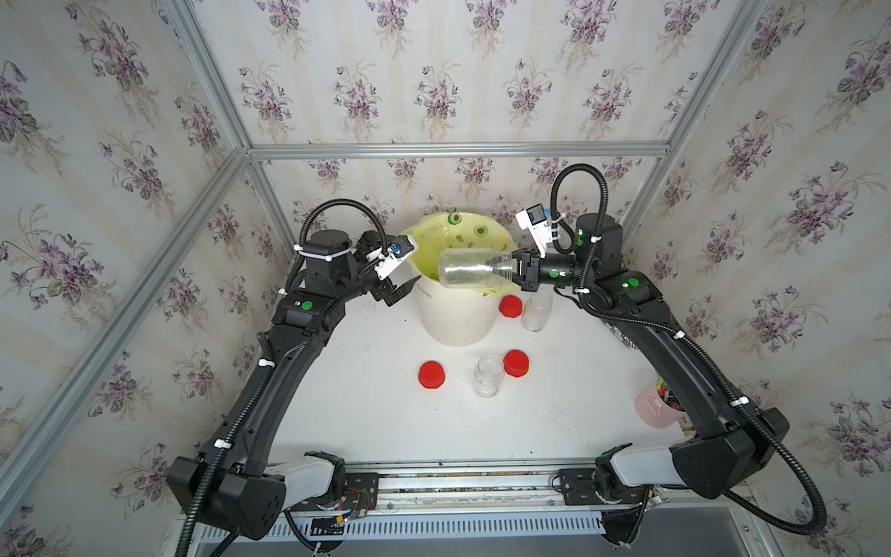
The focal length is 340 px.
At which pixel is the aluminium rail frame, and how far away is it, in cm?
(486, 497), 74.2 cm
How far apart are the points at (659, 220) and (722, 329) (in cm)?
38.3
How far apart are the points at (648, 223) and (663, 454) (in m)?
0.840
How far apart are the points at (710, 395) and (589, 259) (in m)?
0.231
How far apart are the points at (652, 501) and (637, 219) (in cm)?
83.5
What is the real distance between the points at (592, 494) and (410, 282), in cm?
60.9
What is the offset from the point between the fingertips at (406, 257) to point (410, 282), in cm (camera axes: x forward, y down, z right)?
-5.6, 5.1, 1.6
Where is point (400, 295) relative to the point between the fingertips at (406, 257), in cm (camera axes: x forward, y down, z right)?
-6.5, 7.5, -0.2
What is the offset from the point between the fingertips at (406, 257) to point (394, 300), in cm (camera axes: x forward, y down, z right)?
-5.1, 8.5, -1.7
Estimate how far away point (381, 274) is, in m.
0.612
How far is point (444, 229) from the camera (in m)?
0.918
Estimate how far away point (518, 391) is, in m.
0.905
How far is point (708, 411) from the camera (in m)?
0.419
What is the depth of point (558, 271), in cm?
58.4
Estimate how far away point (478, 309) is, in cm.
85.4
